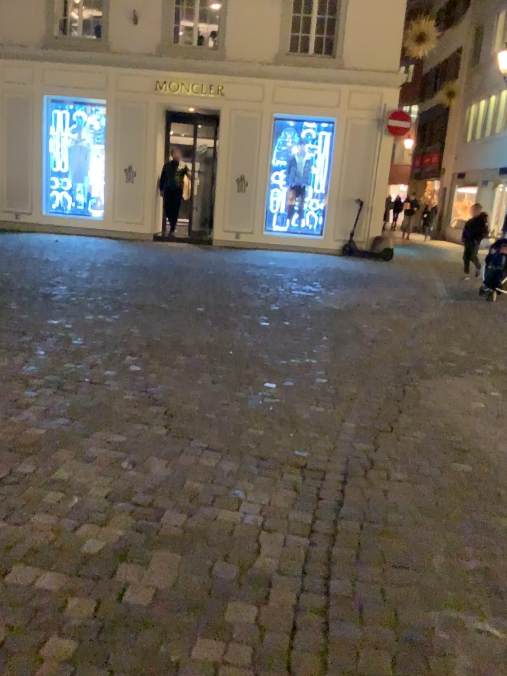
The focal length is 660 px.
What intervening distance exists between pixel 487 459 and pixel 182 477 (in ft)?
5.33

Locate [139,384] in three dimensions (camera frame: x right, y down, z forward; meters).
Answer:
(-0.73, 0.30, 4.15)

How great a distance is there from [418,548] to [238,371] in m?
2.32

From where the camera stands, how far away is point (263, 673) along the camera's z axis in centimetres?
184

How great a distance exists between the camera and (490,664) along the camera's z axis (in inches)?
75.0

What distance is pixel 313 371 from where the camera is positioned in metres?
4.82

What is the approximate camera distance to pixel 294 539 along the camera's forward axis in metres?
2.52

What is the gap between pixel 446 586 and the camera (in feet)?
7.46

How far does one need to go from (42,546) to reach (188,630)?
66cm

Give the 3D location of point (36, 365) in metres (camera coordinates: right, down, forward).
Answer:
(-1.42, 0.18, 4.29)

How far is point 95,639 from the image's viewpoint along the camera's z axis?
74.6 inches

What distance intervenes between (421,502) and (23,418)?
2.04 m

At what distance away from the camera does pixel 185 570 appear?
7.41 feet

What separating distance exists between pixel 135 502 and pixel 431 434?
1.85m

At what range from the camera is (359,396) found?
14.3 ft

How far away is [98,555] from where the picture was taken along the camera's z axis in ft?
7.52

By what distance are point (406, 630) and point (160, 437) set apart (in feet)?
5.58

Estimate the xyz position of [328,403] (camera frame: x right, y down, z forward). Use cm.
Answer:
(48, 42, 417)
